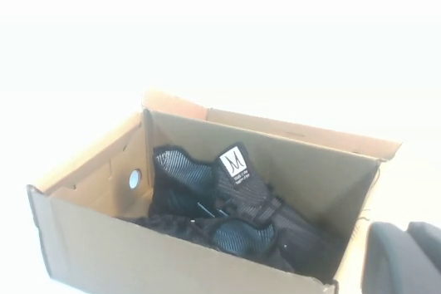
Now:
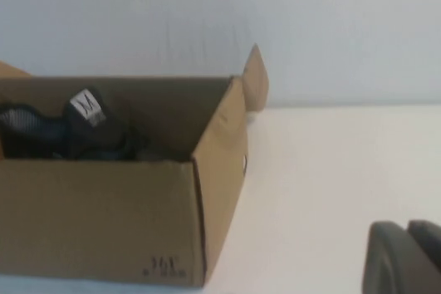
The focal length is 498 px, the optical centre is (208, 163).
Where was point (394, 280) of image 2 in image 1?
on the gripper
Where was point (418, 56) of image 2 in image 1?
out of view
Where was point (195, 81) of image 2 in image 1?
[342, 156]
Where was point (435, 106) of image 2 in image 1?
out of view
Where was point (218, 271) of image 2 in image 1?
out of view
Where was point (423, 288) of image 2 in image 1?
on the gripper
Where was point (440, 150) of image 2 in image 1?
out of view
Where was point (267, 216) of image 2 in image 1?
out of view
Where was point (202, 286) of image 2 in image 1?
out of view
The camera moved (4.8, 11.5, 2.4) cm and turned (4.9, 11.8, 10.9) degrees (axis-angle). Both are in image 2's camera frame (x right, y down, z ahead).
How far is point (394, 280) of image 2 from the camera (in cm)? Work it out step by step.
In image 1: it moves with the camera, so can't triangulate
Depth by eye ≈ 9.3 cm
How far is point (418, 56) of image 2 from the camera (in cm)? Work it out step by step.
In image 1: out of view, so can't triangulate
Depth by eye ≈ 71.0 cm
